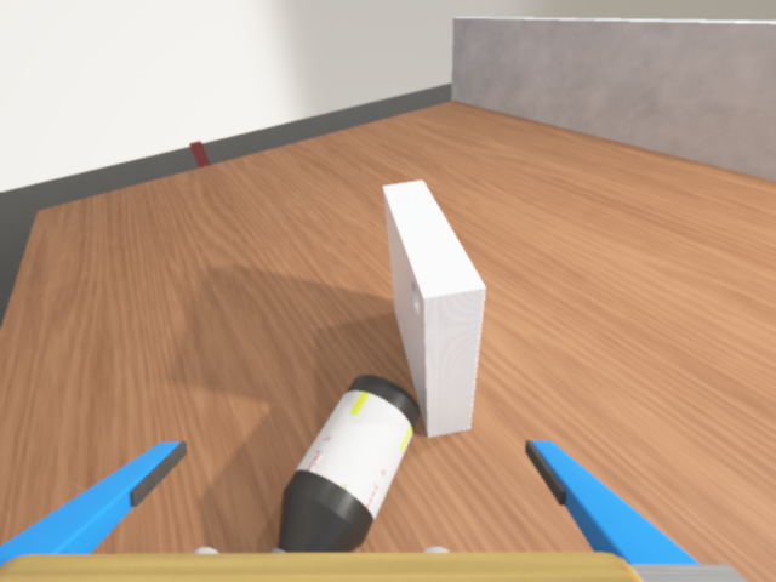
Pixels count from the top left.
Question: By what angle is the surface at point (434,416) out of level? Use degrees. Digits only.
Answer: 90

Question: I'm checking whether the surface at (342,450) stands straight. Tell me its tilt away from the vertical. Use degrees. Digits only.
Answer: 87

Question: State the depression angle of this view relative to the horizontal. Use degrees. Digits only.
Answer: 40

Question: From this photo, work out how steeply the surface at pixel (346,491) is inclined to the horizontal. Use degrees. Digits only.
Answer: 31

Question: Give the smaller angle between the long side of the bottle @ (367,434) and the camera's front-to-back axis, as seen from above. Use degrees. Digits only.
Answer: 29

